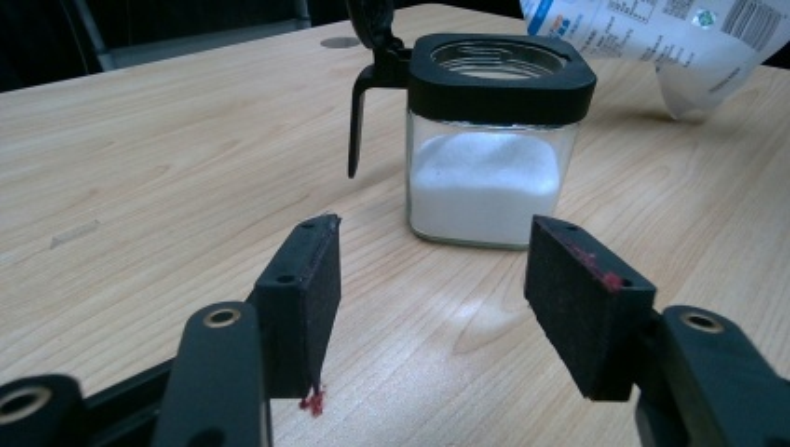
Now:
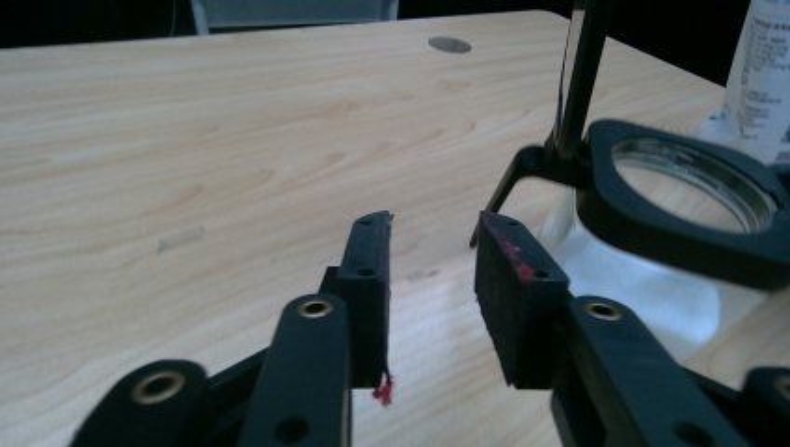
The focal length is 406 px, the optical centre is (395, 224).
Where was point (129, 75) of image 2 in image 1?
[17, 116]
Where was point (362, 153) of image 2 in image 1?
[256, 136]
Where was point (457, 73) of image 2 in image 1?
[348, 62]
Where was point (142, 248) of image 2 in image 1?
[34, 247]
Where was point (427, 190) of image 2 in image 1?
[319, 153]
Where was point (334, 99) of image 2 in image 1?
[229, 101]
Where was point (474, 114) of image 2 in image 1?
hidden
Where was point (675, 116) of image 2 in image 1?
hidden
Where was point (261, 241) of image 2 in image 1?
[158, 219]
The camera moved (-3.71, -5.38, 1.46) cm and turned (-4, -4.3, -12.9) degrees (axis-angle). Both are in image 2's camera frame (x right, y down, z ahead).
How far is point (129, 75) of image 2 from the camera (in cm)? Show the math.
Match in image 1: (17, 116)
Lens distortion: small
Without the rotation = (17, 116) rotated by (4, 4.3, 12.9) degrees = (96, 17)
Disparity in y = 17 − 75 = -58 px
Pixels from centre = 17 − 224 = -207 px
Depth = (focal length × move down − pixels from centre × move ahead) / disparity = (406 × (-5.38) − (-207) × 1.46) / (-58) = (-2184.28 − (-302.22)) / (-58) = -1882.06 / (-58) = 32.4 cm
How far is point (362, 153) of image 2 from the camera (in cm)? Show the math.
Match in image 1: (256, 136)
Lens distortion: small
Without the rotation = (256, 136) rotated by (4, 4.3, 12.9) degrees = (313, 83)
Disparity in y = 83 − 153 = -70 px
Pixels from centre = 83 − 224 = -141 px
Depth = (focal length × move down − pixels from centre × move ahead) / disparity = (406 × (-5.38) − (-141) × 1.46) / (-70) = (-2184.28 − (-205.86)) / (-70) = -1978.42 / (-70) = 28.3 cm
